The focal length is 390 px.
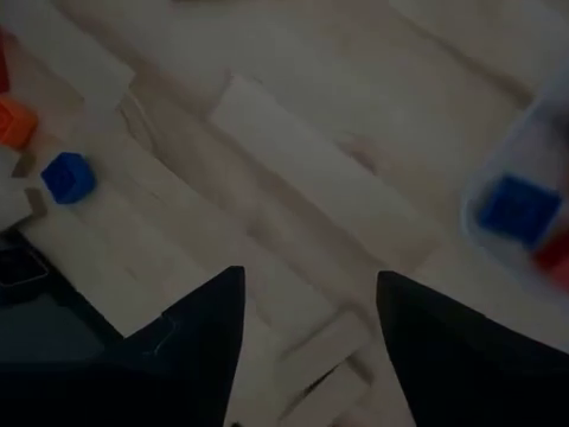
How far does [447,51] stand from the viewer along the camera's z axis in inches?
9.67

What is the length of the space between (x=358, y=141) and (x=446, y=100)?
6.0 cm

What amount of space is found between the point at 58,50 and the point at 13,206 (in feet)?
0.48

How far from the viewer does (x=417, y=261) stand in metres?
0.26

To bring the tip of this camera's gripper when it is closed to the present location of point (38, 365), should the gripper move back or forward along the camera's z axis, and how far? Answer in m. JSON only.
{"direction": "back", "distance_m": 0.075}

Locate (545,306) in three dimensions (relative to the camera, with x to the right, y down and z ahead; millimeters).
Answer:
(161, 57, 238)

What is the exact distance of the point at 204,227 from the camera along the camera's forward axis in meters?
0.30

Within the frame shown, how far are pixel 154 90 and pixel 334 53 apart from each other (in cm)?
14.7

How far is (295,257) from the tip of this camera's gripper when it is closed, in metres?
0.18

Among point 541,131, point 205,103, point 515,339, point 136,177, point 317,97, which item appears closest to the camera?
point 515,339

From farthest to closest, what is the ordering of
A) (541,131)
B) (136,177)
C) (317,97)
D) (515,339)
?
(136,177) > (317,97) > (541,131) > (515,339)

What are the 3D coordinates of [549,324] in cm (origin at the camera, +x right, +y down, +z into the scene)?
(16.4, 6.9, 23.8)

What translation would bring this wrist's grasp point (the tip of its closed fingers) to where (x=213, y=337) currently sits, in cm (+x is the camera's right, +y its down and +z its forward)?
(-2.2, 0.4, -3.8)

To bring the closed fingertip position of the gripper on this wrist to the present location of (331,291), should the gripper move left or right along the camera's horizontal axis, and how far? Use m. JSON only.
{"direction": "right", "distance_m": 0.025}

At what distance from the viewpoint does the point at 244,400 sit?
30.5 centimetres

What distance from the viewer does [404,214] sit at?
0.26 m

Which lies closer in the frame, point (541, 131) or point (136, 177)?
point (541, 131)

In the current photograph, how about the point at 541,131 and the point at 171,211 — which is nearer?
the point at 541,131

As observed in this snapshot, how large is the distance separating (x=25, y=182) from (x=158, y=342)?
374 mm

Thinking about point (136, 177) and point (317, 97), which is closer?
point (317, 97)

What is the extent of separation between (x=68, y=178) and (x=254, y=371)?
0.718 ft

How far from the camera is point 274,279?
11.44 inches

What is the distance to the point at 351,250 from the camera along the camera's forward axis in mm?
272

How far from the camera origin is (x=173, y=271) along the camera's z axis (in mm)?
317

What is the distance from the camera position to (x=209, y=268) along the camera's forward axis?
1.007 feet

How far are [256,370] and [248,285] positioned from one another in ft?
0.22

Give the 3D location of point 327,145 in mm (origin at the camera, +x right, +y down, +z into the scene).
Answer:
(30, -48, 272)
